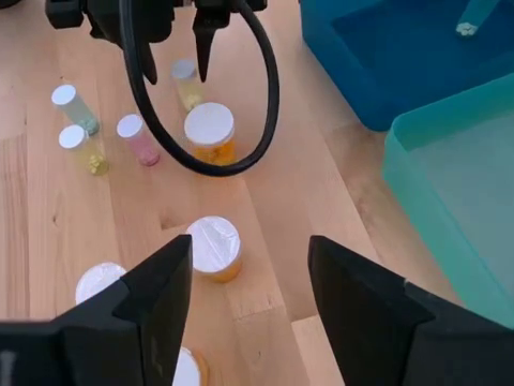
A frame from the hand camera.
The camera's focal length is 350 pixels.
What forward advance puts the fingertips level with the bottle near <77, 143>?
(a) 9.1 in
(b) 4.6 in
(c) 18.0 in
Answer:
a
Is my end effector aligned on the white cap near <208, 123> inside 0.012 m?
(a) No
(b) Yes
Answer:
a
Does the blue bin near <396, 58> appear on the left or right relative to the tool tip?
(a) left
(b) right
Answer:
b
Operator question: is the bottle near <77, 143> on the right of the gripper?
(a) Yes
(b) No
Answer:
b
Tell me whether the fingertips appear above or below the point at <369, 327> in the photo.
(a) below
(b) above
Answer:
b
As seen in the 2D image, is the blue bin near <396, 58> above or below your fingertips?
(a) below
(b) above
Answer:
b
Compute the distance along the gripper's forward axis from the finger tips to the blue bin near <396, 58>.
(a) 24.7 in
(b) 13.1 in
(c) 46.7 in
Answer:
b
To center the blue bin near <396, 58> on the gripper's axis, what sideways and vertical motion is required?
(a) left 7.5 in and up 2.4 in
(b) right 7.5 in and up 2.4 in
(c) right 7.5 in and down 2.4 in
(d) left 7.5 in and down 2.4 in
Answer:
b
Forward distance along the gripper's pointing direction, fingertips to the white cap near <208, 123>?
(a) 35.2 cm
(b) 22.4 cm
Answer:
b
